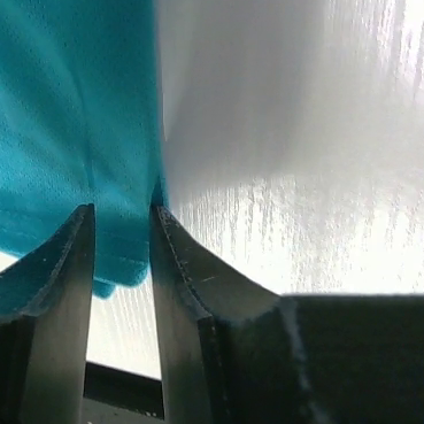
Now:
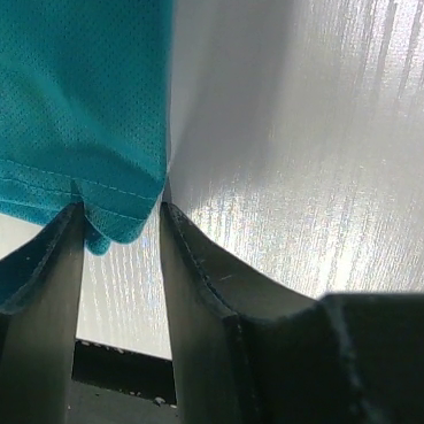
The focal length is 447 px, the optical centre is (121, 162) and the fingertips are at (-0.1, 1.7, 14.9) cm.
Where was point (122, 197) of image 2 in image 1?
[125, 243]
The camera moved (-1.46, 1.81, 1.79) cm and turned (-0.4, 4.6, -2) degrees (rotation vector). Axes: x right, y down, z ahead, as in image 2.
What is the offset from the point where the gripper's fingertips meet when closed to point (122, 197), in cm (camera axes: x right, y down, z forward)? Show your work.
In image 1: (125, 243)
Lens distortion: small
Without the rotation = (125, 243) rotated by (0.4, -4.6, 2) degrees = (86, 239)
Shift in y = 239 − 197 = 42 px
Pixels from centre = 239 − 162 = 77 px
Depth = (focal length × move down − pixels from centre × move ahead) ÷ shift = (447 × 1.81 − 77 × 1.79) ÷ 42 = (809.07 − 137.83) ÷ 42 = 671.24 ÷ 42 = 16.0 cm
Right of the camera = (x − centre x) × depth ÷ focal length = (122 − 121) × 16.0 ÷ 447 = 0.0 cm
Down from the camera = (y − centre y) × depth ÷ focal length = (197 − 162) × 16.0 ÷ 447 = 1.3 cm
From the fingertips = (right, down, depth) − fingertips = (0.0, 1.3, 16.0) − (-0.1, 1.7, 14.9) = (0.1, -0.4, 1.1) cm
Between the fingers? maybe
